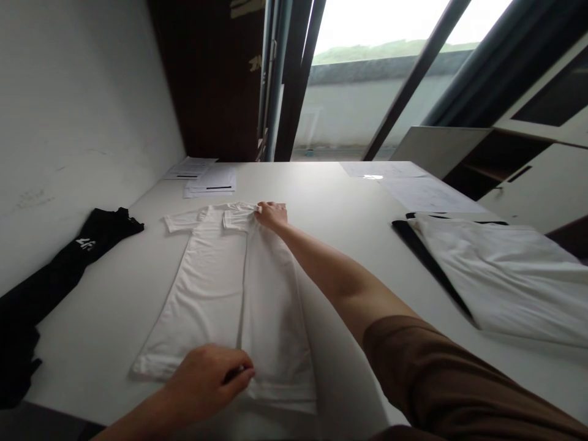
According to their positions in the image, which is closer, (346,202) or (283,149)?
(346,202)

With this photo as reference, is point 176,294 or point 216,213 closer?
point 176,294

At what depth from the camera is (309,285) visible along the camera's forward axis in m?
0.461

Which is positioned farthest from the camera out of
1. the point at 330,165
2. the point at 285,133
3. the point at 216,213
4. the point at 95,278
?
the point at 285,133

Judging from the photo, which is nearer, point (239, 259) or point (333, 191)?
point (239, 259)

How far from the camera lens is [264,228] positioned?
583 millimetres

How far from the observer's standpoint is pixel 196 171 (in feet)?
2.849

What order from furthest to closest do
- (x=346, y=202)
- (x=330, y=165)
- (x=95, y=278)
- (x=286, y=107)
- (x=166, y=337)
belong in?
1. (x=286, y=107)
2. (x=330, y=165)
3. (x=346, y=202)
4. (x=95, y=278)
5. (x=166, y=337)

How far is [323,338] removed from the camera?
0.376 metres

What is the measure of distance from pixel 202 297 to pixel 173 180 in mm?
719

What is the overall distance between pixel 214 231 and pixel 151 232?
0.208 metres

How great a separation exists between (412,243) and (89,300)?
0.816 meters

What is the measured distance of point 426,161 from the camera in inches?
77.07

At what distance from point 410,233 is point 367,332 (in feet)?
1.547

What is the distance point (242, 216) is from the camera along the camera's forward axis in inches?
24.47

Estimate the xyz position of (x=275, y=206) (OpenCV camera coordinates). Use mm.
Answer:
(-53, -54, 592)

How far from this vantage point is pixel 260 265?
1.555 feet

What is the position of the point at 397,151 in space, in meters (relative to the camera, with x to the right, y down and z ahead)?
(0.789, -0.757, 1.976)

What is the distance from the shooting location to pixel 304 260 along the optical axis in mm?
418

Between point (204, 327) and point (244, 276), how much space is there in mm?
155

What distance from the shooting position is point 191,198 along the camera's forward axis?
2.214 ft

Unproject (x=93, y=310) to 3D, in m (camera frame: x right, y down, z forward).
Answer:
(-0.405, 0.259, 0.287)

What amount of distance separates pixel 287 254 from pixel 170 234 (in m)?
0.353
